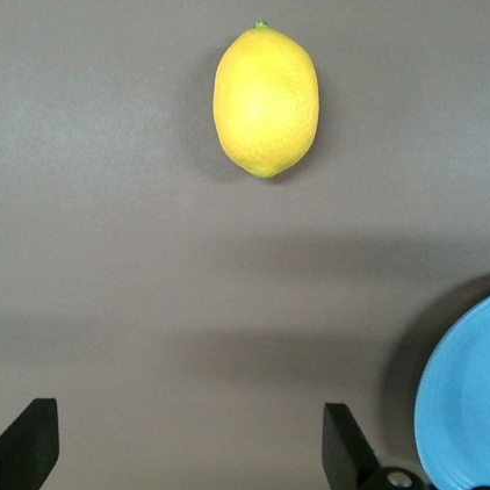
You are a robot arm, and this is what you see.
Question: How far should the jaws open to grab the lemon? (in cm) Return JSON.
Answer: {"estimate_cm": 5.9}

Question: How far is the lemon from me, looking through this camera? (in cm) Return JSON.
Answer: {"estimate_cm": 24.3}

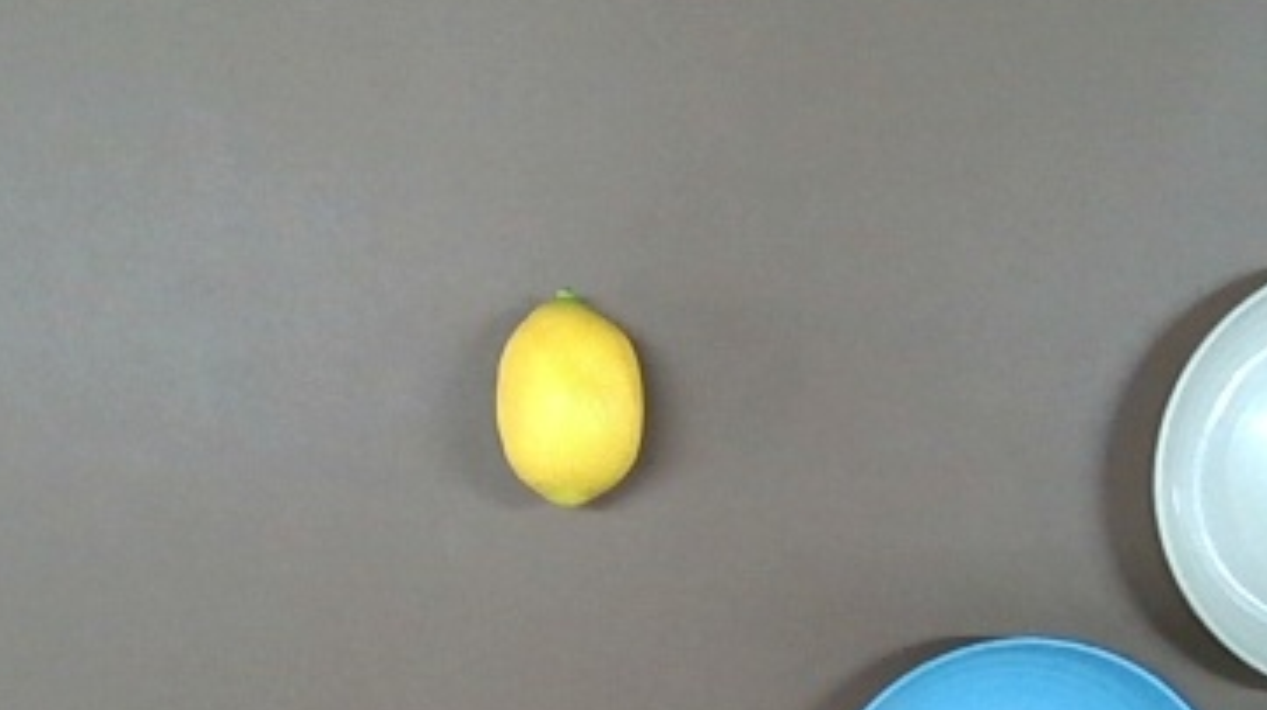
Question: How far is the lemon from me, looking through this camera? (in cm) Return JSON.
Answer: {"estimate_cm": 56.1}

